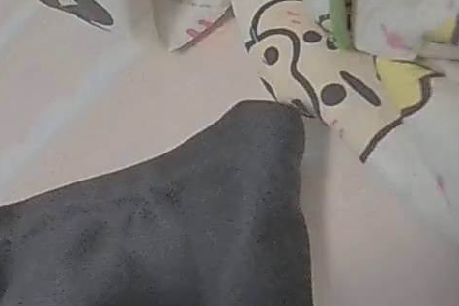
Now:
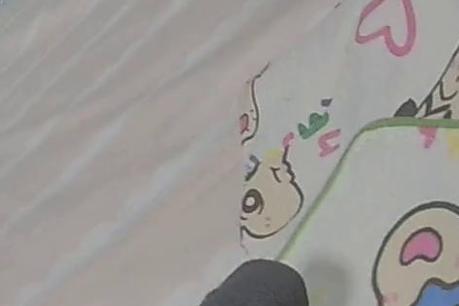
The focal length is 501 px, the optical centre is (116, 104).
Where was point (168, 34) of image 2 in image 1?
out of view
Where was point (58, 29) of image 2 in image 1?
out of view
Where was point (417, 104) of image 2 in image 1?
out of view
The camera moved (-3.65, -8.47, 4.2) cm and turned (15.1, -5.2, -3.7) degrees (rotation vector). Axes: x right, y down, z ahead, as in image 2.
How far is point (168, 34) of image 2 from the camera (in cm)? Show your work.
Same point in image 1: out of view, so can't triangulate
Depth by eye ≈ 37.7 cm
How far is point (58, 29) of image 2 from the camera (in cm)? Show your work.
Same point in image 1: out of view, so can't triangulate
Depth by eye ≈ 56.3 cm
